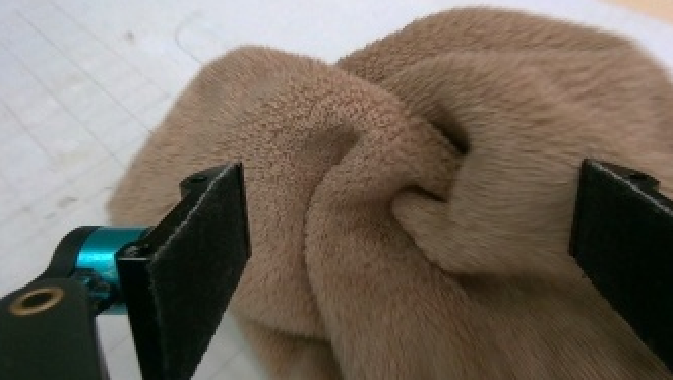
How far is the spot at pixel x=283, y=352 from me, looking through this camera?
About 6.4 in.
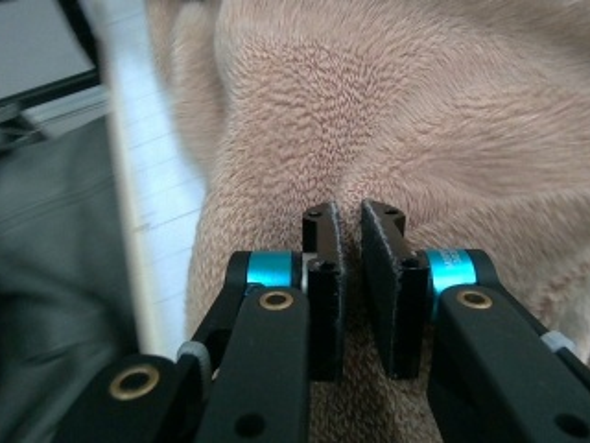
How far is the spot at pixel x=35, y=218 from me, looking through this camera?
About 12.6 in.
